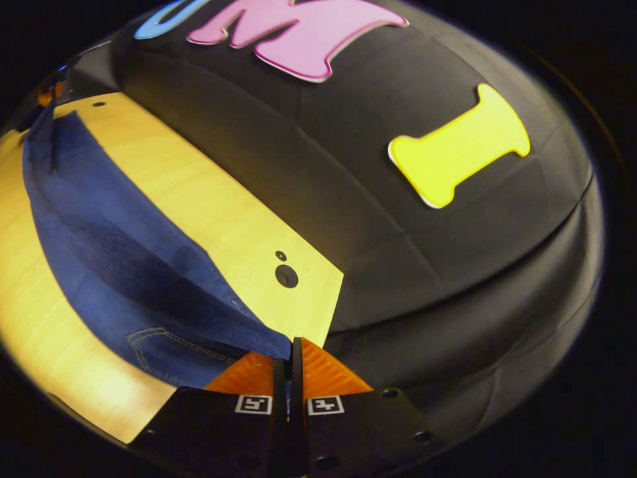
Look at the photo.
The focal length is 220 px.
What is the direct line distance between the spot at pixel (399, 329) and the spot at pixel (178, 189), in inches? Use a full sentence.
The actual distance between the spot at pixel (399, 329) and the spot at pixel (178, 189) is close to 25.5 inches.
What's the range from the camera to the spot at pixel (178, 189), in inches? Use a full sentence.
The spot at pixel (178, 189) appears at a camera distance of 12.4 inches.
Identify the one closer to the camera: the spot at pixel (399, 329) or the spot at pixel (328, 311). Use a full sentence.
From the camera's viewpoint, the closer of the spot at pixel (399, 329) and the spot at pixel (328, 311) is the spot at pixel (328, 311).
Estimate how far from the lens the spot at pixel (366, 217) is. I need it in inches. Use a full sentence.
The spot at pixel (366, 217) has a depth from the camera of 15.5 inches.
